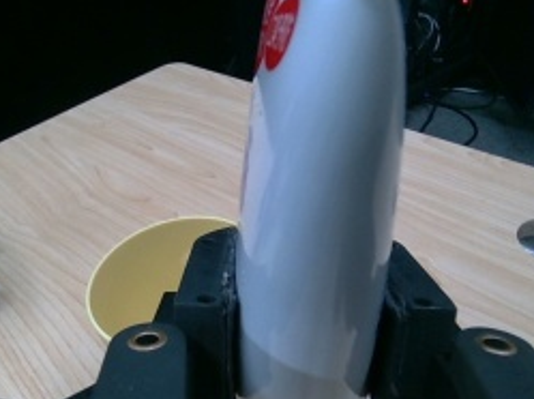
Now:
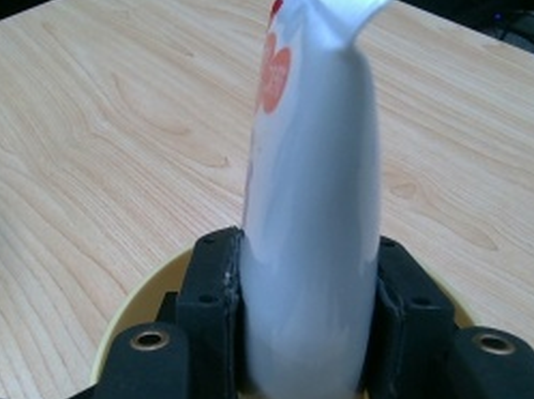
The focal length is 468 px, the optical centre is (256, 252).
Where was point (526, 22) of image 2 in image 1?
[452, 97]
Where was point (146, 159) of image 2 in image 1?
[121, 219]
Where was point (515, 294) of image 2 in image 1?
hidden
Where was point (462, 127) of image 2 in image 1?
hidden
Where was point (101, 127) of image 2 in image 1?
[88, 202]
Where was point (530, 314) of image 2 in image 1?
hidden
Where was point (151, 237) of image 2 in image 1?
hidden
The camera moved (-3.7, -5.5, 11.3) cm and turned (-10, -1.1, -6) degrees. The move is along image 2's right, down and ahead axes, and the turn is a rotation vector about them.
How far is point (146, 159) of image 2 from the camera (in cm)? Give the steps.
In image 1: (121, 219)
Lens distortion: small
With the camera's turn undone = (121, 219) rotated by (10, 1.1, 6) degrees = (135, 122)
Disparity in y = 122 - 159 = -37 px
Pixels from centre = 122 - 252 = -130 px
Depth = (focal length * move down - pixels from centre * move ahead) / disparity = (468 * (-5.5) - (-130) * 11.3) / (-37) = (-2574 - (-1469)) / (-37) = -1105 / (-37) = 29.9 cm
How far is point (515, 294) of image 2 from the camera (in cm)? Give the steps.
In image 1: hidden, so can't triangulate
Depth: about 22.0 cm
